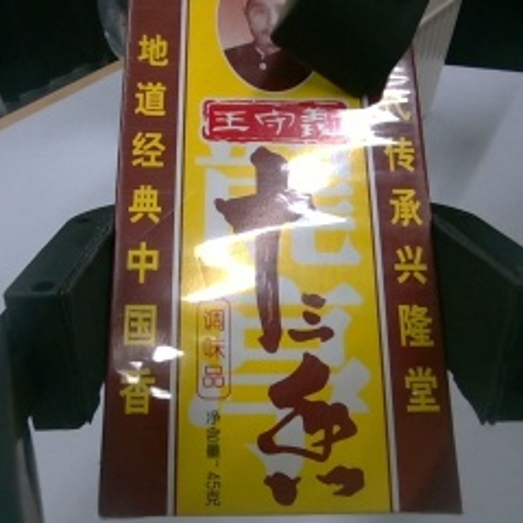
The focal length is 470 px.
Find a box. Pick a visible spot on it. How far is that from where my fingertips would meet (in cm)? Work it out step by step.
Where the fingertips would meet: at (260, 241), depth ≈ 10.8 cm
Box: at (280, 402), depth ≈ 7.3 cm
Forward = object depth − fingertip depth = 7.3 − 10.8 = -3.5 cm
Right of the fingertips ≈ 0.2 cm
Down from the fingertips ≈ 2.6 cm
Distance = √(forward² + right² + down²) = √((-3.5)² + 0.2² + 2.6²) = 4.4 cm
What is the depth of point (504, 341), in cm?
6.7
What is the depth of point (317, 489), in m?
0.07
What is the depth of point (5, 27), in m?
2.04
